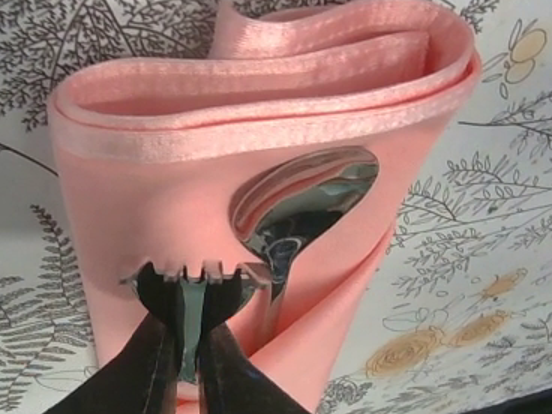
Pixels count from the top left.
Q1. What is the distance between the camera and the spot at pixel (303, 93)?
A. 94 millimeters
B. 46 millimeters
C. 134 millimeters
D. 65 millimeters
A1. C.

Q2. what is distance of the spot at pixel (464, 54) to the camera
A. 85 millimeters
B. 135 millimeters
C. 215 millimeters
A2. B.

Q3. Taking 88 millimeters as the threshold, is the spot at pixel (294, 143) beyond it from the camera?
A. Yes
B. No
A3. A.

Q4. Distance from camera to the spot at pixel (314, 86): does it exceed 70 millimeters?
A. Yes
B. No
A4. A.

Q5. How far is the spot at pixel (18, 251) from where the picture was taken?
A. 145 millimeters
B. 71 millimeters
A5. A.

